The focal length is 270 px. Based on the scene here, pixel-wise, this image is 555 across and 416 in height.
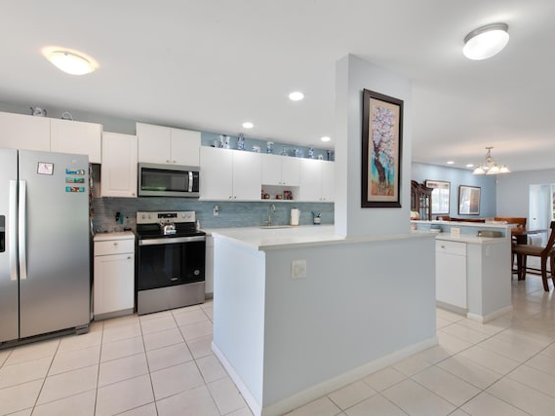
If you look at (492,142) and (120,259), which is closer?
(120,259)

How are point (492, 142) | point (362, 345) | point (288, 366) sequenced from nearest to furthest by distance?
point (288, 366) < point (362, 345) < point (492, 142)

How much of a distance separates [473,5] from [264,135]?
10.5 feet

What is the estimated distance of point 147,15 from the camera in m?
1.61

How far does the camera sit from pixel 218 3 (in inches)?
60.2

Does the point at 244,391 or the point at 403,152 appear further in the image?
the point at 403,152

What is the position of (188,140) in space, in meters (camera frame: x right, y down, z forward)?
(-1.24, -0.94, 3.68)

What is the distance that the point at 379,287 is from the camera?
2173 mm

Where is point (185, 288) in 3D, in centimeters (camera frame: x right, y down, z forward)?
(-119, 105, 342)

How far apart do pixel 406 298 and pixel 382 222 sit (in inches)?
27.4

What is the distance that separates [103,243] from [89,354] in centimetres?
115

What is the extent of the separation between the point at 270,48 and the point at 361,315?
2114 millimetres

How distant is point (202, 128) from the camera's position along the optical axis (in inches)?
156

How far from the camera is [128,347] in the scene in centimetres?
242

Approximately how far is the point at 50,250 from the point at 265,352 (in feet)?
7.42

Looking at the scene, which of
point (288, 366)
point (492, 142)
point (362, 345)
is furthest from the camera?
point (492, 142)

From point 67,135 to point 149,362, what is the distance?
102 inches

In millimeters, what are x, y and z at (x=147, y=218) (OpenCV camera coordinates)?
(-1798, 149, 3632)

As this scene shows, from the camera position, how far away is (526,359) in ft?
7.65

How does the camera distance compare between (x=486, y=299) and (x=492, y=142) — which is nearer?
(x=486, y=299)

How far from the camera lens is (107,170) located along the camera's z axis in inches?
125

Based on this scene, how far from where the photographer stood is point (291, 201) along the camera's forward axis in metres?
4.70

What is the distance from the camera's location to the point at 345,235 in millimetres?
2050
